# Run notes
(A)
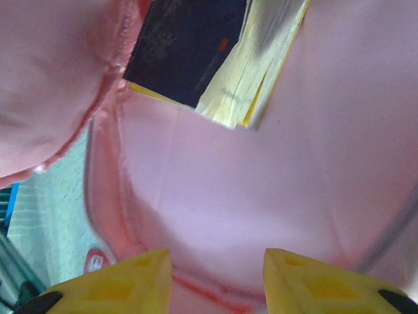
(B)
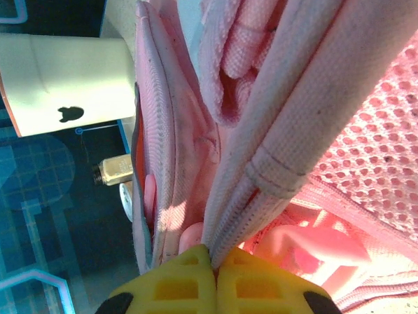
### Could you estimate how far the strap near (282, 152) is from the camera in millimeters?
about 63 millimetres

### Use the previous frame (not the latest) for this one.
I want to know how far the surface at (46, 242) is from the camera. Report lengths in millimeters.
about 422 millimetres

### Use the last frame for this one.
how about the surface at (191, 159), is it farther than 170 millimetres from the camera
no

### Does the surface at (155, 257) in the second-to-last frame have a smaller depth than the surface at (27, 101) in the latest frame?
yes

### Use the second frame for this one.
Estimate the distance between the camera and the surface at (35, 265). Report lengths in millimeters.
about 587 millimetres

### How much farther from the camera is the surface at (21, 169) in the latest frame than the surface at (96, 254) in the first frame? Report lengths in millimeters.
294 millimetres

